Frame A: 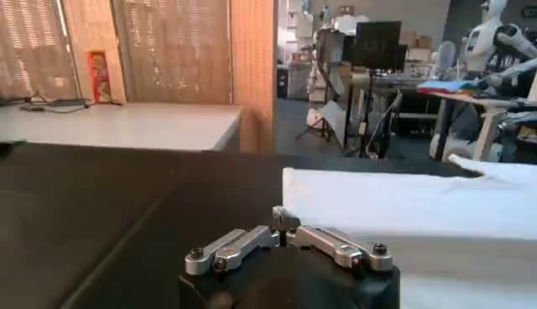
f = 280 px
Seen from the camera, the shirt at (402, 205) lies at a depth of 16.0 inches.
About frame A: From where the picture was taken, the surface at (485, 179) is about 19.6 inches away.
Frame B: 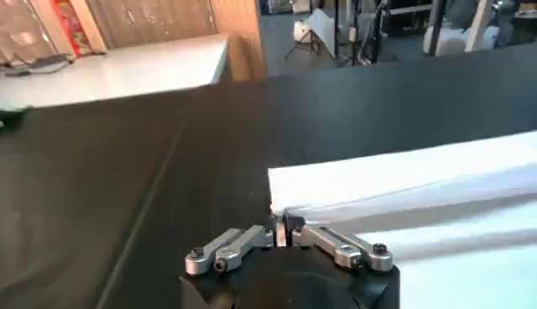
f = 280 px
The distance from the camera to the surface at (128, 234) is 11.9 inches.
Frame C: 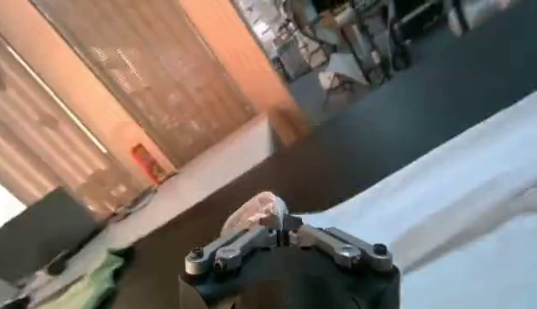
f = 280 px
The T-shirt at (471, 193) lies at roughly 10.5 inches from the camera.
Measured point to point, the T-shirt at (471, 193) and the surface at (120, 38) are 56.6 inches apart.
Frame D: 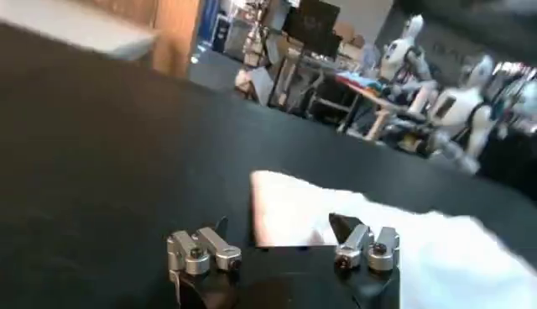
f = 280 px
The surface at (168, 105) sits 17.4 inches from the camera.
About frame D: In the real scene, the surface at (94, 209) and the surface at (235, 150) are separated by 7.9 inches, point to point.
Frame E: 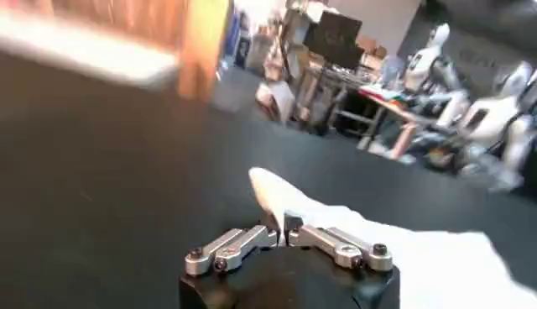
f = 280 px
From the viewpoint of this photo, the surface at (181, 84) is 43.7 inches away.
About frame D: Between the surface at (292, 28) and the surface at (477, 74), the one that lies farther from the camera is the surface at (292, 28).
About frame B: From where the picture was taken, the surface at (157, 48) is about 41.9 inches away.
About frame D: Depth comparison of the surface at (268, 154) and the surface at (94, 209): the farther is the surface at (268, 154).
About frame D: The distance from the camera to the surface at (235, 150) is 15.3 inches.
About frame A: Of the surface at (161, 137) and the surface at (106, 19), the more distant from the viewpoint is the surface at (106, 19).
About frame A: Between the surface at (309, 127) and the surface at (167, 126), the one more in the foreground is the surface at (167, 126).
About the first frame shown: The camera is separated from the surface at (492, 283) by 10.5 inches.
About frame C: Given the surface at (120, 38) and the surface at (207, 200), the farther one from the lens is the surface at (120, 38).
